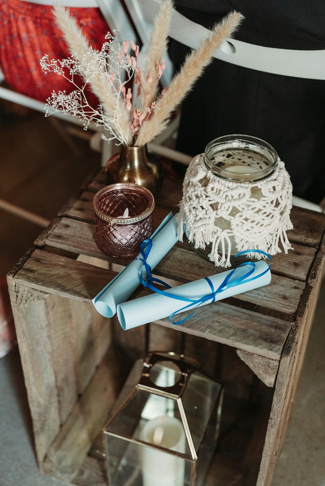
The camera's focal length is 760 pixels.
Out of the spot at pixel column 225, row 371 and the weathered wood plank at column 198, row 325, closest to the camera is the weathered wood plank at column 198, row 325.
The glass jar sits 1.01 m from the camera.
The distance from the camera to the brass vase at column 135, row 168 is 1.13 m.
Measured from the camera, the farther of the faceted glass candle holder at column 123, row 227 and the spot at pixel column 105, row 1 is the spot at pixel column 105, row 1.
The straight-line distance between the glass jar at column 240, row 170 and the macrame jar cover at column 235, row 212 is 0.06 m.
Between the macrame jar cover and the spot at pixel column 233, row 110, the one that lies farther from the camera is the spot at pixel column 233, row 110.
